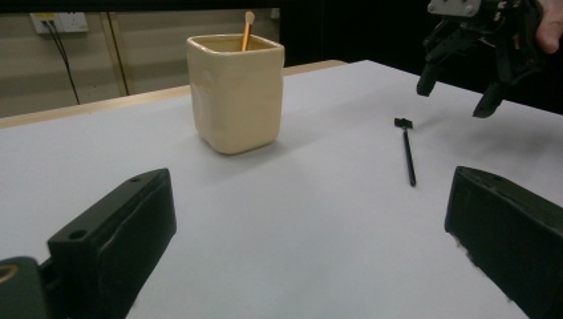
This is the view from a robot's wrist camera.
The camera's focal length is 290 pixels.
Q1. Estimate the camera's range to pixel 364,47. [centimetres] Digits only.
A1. 129.8

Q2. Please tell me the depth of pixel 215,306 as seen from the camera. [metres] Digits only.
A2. 0.176

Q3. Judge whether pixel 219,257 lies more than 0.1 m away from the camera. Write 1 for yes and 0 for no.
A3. 1

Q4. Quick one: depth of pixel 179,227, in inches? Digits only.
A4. 9.0

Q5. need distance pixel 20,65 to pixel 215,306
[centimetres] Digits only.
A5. 139.3

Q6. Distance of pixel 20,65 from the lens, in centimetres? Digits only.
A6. 108.9

